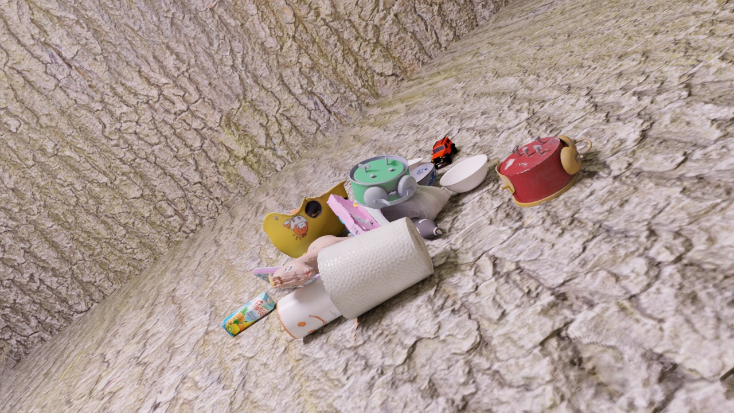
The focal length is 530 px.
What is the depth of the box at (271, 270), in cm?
122.1
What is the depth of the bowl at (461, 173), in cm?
109.6
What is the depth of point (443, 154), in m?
1.321
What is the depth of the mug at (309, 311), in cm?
96.5
